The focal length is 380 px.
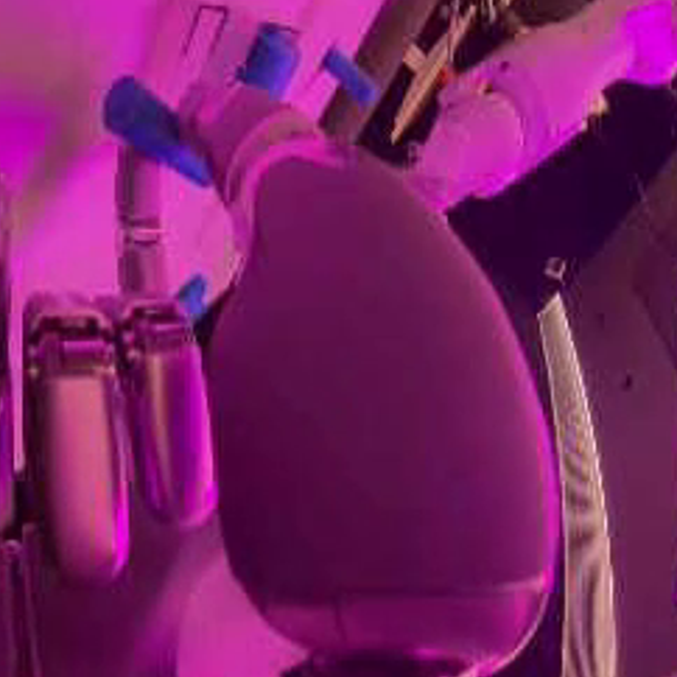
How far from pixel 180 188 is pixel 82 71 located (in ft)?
0.383

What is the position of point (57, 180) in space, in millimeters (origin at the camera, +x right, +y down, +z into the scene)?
(-97, -43, 100)

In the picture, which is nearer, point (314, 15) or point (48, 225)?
point (48, 225)

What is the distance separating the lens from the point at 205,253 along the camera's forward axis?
318mm

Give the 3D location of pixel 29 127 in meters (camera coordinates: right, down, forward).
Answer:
(-0.088, -0.048, 0.075)

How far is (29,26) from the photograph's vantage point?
5.6cm

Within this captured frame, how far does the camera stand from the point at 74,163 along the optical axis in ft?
0.339

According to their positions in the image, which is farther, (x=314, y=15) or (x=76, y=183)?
(x=314, y=15)

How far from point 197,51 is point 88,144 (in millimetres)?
52

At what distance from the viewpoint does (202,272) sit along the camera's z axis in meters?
0.346

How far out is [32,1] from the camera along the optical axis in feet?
0.173

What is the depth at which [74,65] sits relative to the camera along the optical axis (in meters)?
0.077

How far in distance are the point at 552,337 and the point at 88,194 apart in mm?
3013

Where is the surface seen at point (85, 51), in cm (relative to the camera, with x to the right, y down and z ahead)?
(-7.1, -6.8, 7.8)

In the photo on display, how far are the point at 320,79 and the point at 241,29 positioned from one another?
7.08 inches

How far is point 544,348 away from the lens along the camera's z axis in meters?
2.656

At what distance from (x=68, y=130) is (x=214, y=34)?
6.4cm

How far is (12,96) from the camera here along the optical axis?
64 mm

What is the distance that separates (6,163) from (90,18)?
0.045 metres

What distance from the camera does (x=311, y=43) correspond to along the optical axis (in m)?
0.221
